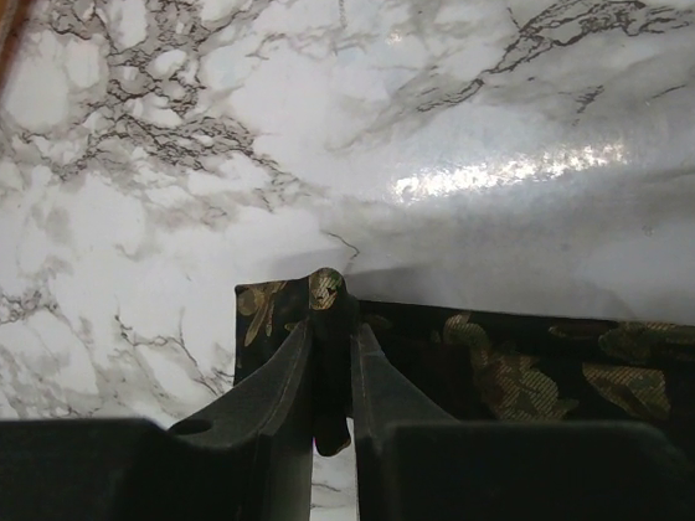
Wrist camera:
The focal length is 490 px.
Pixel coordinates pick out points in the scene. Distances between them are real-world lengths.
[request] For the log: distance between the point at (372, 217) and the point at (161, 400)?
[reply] They're about 15.7 centimetres apart.
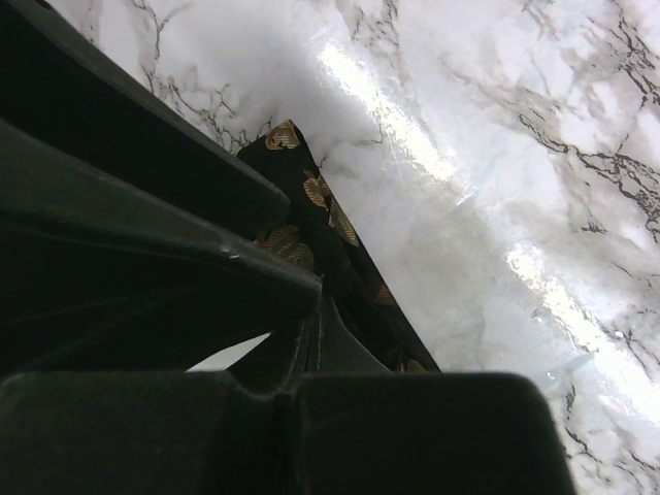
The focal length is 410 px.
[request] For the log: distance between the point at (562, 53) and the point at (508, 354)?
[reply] They're about 11.1 centimetres apart.
